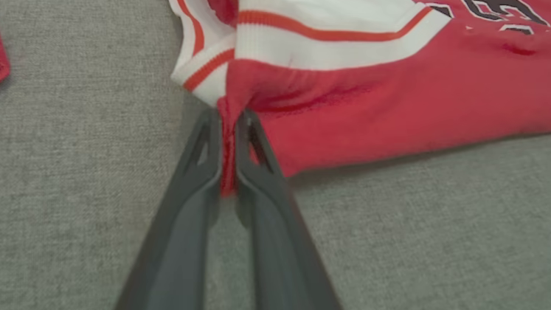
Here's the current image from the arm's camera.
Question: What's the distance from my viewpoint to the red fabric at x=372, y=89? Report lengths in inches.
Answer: That's 6.5 inches.

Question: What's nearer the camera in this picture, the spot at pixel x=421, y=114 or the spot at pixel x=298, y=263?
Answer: the spot at pixel x=298, y=263

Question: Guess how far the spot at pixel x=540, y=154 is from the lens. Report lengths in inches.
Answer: It's roughly 7.8 inches from the lens.

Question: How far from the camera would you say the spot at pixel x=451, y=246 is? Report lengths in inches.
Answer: Close to 6.1 inches.

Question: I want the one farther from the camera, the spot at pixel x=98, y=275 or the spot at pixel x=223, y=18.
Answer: the spot at pixel x=223, y=18

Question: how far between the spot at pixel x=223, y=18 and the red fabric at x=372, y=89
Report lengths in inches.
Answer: About 3.0 inches apart.

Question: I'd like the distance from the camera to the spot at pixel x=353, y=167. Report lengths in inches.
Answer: Somewhere near 6.3 inches.

